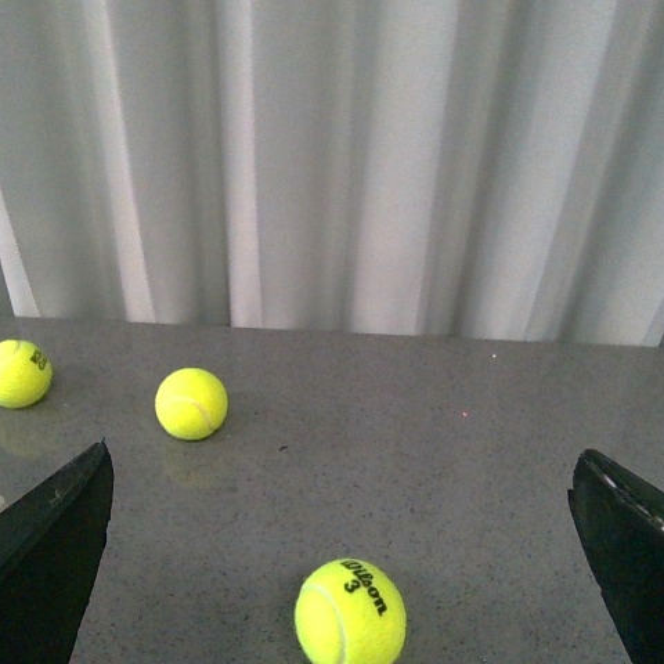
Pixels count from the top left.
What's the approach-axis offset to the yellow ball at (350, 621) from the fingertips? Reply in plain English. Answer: About 11.5 cm.
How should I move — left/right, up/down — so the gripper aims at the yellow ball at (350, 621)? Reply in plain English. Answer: Slide 2.7 cm to the right and 22.8 cm down.
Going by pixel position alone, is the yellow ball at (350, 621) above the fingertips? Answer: No.
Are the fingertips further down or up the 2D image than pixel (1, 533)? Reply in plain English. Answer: In the 2D image, the fingertips appear further up.
